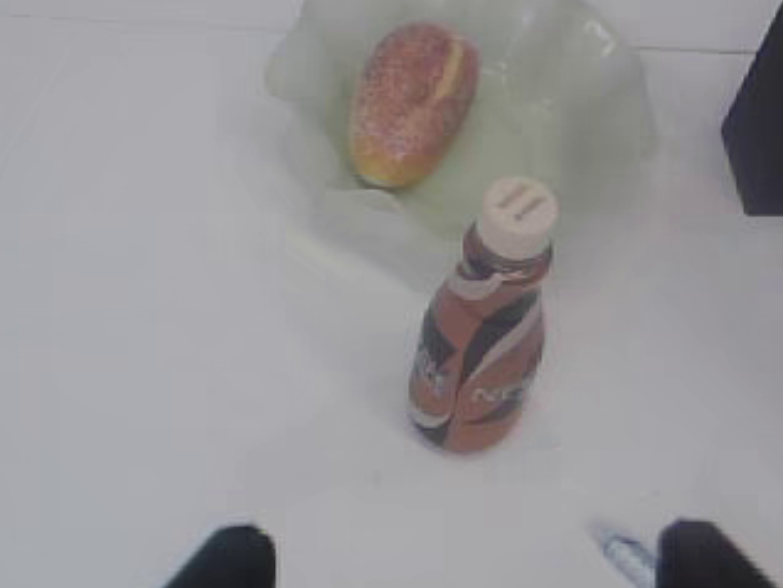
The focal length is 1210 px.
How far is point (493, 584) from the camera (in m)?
0.563
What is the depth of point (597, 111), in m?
0.713
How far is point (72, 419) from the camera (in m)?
0.583
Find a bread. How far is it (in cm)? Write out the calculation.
Location: (419, 79)
Endpoints: (376, 186), (442, 27)
Size in the image = √((442 - 376)² + (186 - 27)²) = 172 px
Physical size ≈ 9.9 cm
Depth = focal length × physical size / size in the image = 1210 × 9.9 / 172 = 69.6 cm
